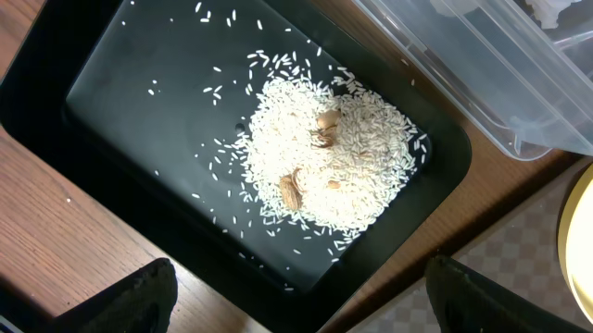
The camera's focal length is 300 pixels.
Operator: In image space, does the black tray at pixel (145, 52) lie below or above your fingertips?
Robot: In the frame, the black tray at pixel (145, 52) is above the fingertips.
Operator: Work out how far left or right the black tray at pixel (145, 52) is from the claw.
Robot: In the left-right direction, the black tray at pixel (145, 52) is displaced from the claw by 4.5 inches left.
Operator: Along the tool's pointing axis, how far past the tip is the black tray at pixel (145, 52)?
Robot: The approach-axis offset between the TCP and the black tray at pixel (145, 52) is 6.7 inches.
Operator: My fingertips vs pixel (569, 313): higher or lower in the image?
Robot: In the image, the fingertips appear higher than pixel (569, 313).
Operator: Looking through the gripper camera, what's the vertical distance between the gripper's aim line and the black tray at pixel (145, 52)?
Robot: Relative to where the jaws point in the wrist view, the black tray at pixel (145, 52) is 2.0 inches up.
